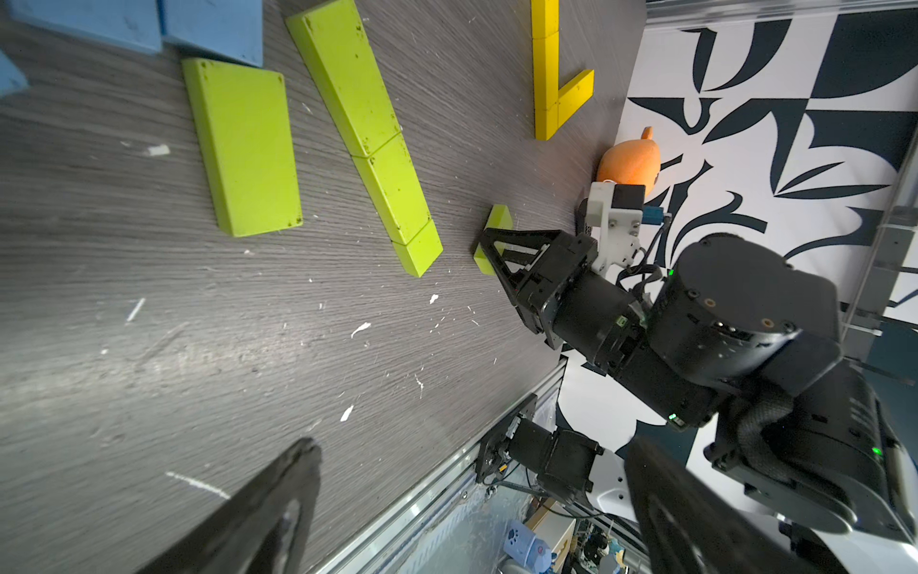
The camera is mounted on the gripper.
Relative to the gripper's current aim, how far over and up or down is the light blue block at (218,28) in cm? Return JSON. Positive means right and down.
Answer:
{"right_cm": -8.8, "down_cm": -11.0}
How much farther forward along the tool axis is the light blue block at (218,28) than the fingertips in cm? Return JSON.
Answer:
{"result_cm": 7.5}
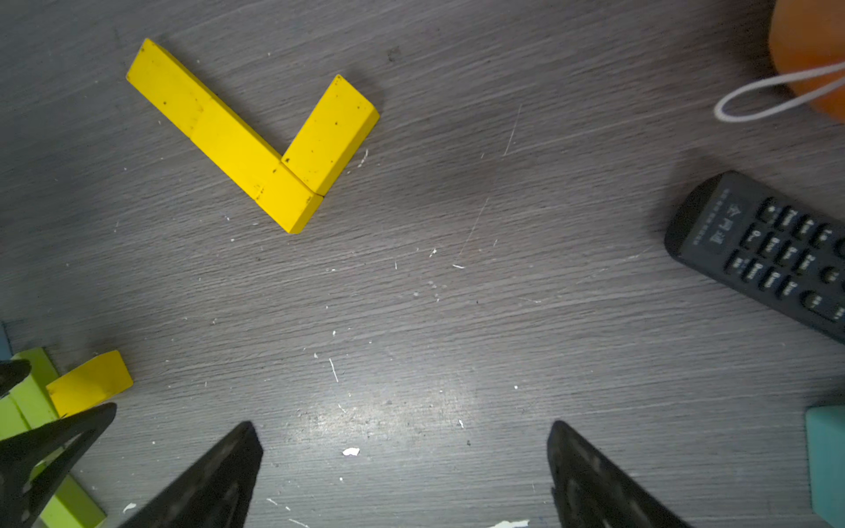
Relative to the gripper's current aim, how far over and up or down is the small yellow block at (339,125) in cm? Return JSON. Positive means right and down.
Answer:
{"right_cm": -4.4, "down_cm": -7.9}
How much farther forward along the tool axis is the small yellow block at (339,125) than the fingertips in cm? Return JSON.
Answer:
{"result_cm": 13.1}
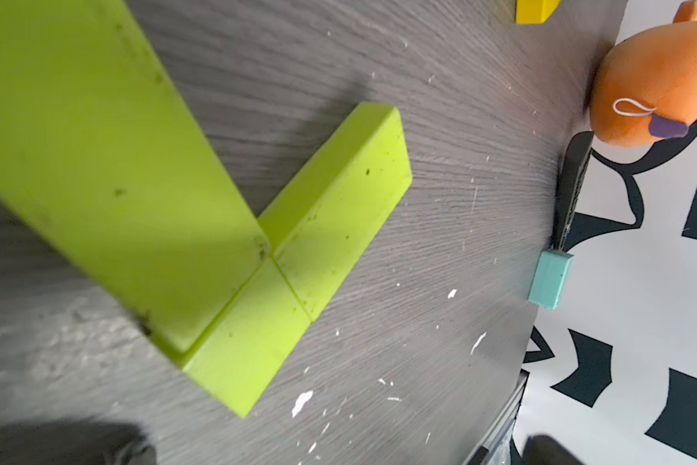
How much farther forward along the tool axis is the light blue block than the fingertips in cm? Return JSON.
Answer:
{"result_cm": 33.3}
